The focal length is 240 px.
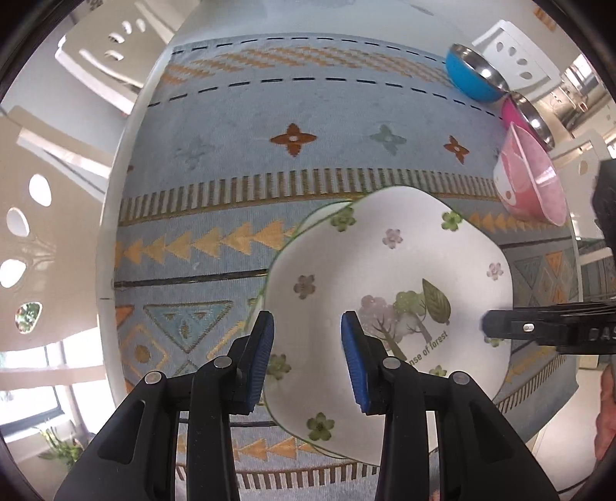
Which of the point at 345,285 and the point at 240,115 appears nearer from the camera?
the point at 345,285

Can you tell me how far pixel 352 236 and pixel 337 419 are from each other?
0.107m

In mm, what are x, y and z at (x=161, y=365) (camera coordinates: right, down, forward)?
(-124, 93, 161)

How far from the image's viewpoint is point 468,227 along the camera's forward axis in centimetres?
13.2

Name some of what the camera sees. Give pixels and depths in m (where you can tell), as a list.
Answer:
- magenta steel-lined bowl [526,118]
- pale pink plastic bowl [533,189]
- glossy white plate [389,308]: 0.145 m
- woven blue tablecloth [239,162]: 0.198 m
- blue steel-lined bowl [476,79]

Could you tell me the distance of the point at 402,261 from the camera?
0.480 feet

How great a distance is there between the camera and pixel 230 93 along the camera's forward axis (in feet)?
0.707

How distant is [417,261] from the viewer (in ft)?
0.480

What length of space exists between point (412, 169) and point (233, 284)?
0.654ft

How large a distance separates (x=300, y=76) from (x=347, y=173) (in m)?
0.152

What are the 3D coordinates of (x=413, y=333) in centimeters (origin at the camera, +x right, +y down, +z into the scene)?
(7.4, 5.2, 14.4)

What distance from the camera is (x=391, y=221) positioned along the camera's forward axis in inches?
5.57

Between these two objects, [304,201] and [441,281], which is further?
[304,201]

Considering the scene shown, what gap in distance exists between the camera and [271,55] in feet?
0.767

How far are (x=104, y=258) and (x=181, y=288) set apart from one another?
100 millimetres

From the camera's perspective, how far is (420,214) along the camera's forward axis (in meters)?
0.139

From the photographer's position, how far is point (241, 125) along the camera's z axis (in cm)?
20.7
